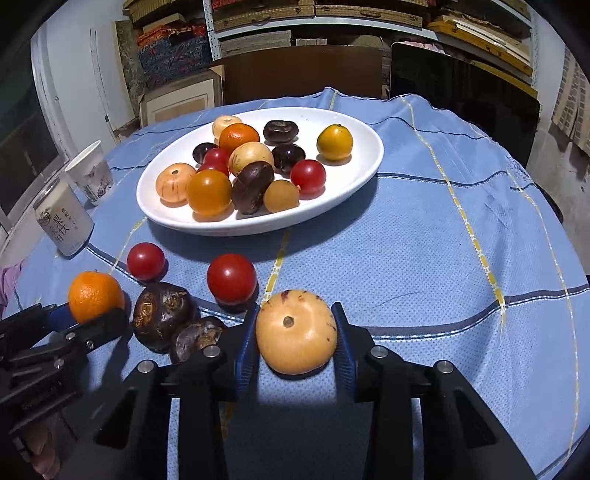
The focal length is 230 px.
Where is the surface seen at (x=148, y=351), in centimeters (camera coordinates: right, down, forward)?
(-9.7, 6.6, 11.5)

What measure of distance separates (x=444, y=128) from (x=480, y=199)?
0.227m

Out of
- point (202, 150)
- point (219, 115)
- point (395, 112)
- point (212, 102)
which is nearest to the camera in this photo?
point (202, 150)

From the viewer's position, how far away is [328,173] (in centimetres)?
20.6

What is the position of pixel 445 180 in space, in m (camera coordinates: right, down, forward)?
(0.167, -0.080, 0.206)

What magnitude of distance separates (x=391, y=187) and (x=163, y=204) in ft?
0.718

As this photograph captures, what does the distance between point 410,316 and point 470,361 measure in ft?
0.160

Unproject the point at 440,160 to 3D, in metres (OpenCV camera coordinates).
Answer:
(0.185, -0.118, 0.233)

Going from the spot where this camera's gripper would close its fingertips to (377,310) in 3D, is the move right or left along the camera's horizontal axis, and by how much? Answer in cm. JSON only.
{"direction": "right", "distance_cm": 4.8}

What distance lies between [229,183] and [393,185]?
0.151 m

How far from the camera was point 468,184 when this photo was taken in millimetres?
199

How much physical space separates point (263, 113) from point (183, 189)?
187 millimetres

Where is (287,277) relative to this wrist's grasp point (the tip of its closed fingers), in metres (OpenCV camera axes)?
(-0.007, -0.020, 0.017)

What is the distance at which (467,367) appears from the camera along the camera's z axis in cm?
8.5

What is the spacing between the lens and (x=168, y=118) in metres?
1.037

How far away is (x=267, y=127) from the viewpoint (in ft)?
0.798

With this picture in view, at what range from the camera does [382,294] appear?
0.438 feet

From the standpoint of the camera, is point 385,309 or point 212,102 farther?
point 212,102

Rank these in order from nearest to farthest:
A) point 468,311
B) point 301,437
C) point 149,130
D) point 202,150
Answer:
point 301,437, point 468,311, point 202,150, point 149,130

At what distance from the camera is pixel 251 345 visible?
91mm

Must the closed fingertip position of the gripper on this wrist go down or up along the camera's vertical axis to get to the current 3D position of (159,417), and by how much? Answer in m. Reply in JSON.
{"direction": "down", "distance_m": 0.018}

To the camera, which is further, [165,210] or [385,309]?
[165,210]

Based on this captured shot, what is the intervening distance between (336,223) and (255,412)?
14.2 centimetres

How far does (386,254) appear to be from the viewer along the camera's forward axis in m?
0.152

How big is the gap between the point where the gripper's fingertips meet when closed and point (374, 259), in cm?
6.5

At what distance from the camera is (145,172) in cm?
19.7

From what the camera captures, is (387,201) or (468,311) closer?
(468,311)
